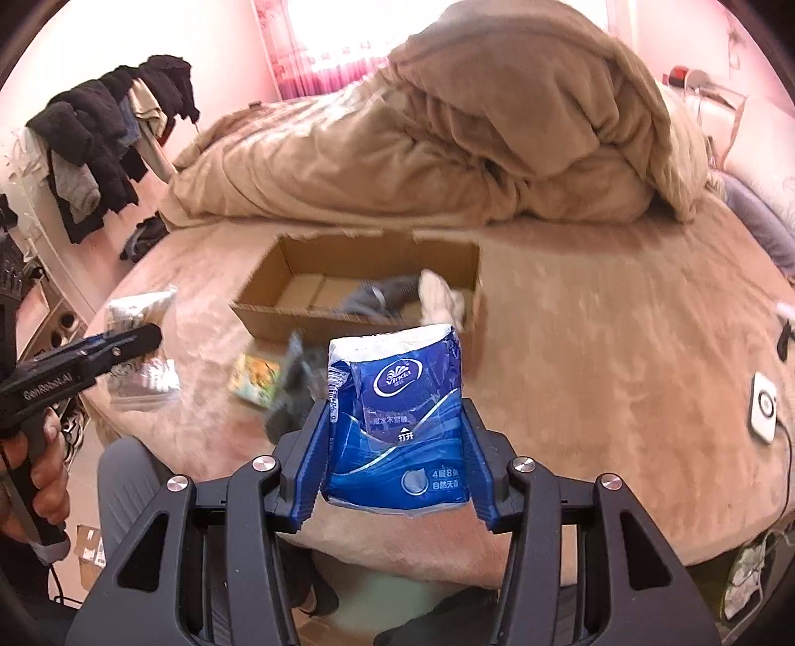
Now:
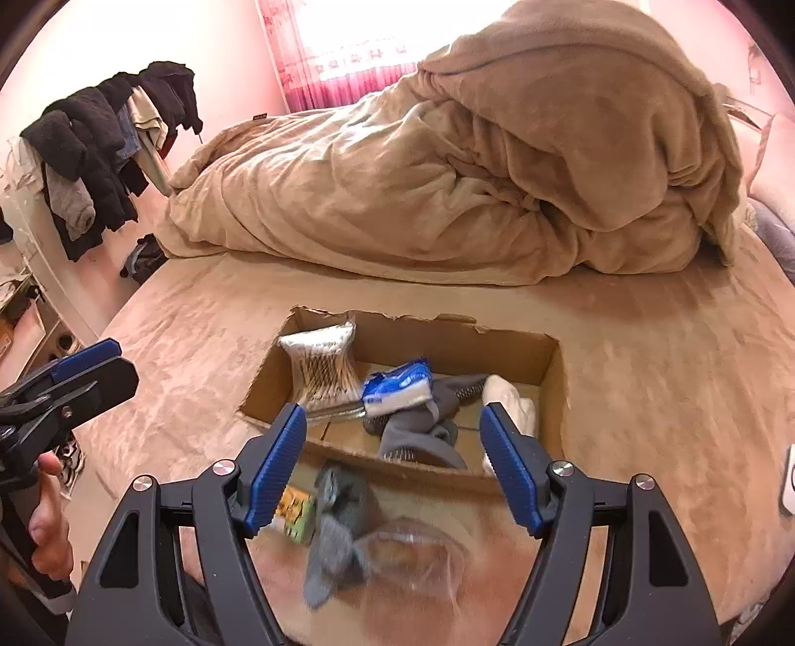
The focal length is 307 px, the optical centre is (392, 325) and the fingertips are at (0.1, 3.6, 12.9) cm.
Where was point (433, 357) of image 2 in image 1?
[385, 268]
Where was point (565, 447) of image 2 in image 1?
[479, 321]
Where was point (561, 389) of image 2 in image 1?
[477, 274]
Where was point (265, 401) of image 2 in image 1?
[254, 296]
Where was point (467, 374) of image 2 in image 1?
[409, 274]
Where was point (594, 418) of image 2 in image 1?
[521, 314]
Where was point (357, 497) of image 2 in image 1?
[316, 356]
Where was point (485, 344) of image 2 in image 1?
[423, 254]
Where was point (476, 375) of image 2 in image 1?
[416, 275]
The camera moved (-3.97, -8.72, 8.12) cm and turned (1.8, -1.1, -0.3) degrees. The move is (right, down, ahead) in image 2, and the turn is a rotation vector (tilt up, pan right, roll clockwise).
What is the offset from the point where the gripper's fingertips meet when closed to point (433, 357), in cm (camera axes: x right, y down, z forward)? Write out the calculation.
In image 1: (385, 268)
Lens distortion: small
Corrected for the turn = (385, 268) rotated by (-1.8, 1.1, 0.3) degrees = (391, 278)
Disparity in y = 278 - 357 = -79 px
Pixels from centre = 278 - 325 = -47 px
Depth = (focal length * move down - pixels from centre * move ahead) / disparity = (307 * (-8.72) - (-47) * 8.12) / (-79) = (-2677.04 - (-381.64)) / (-79) = -2295.4 / (-79) = 29.1 cm
Right of the camera = (x - centre x) * depth / focal length = (433 - 392) * 29.1 / 307 = 3.9 cm
Down from the camera = (y - centre y) * depth / focal length = (357 - 325) * 29.1 / 307 = 3.0 cm
From the fingertips = (right, down, depth) - fingertips = (3.9, 3.0, 29.1) - (0.1, 3.6, 12.9) = (3.8, -0.6, 16.2) cm
Between the fingers? no
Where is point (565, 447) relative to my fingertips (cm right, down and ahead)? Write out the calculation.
In image 1: (479, 321)
Lens distortion: too large to triangulate
Depth by eye: about 16.8 cm
Right of the camera: about 11.4 cm
Down from the camera: about 8.1 cm
From the fingertips = (right, down, depth) - fingertips = (11.4, 8.1, 16.8) - (0.1, 3.6, 12.9) = (11.3, 4.5, 3.9) cm
Between the fingers? no
